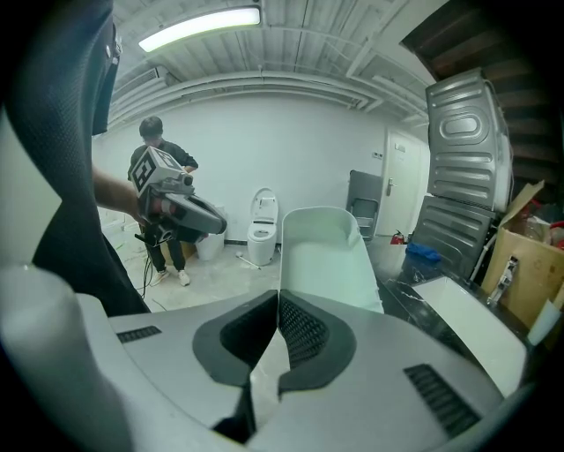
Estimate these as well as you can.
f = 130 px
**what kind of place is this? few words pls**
indoor room with white walls

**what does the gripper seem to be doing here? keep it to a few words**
holding a thin white item

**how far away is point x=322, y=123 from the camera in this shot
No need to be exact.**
The depth is 1.7 m.

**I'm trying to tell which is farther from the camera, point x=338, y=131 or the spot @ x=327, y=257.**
Farther: point x=338, y=131

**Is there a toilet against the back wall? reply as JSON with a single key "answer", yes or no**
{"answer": "yes"}

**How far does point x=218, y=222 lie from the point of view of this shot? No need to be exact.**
It's roughly 0.2 m from the lens.

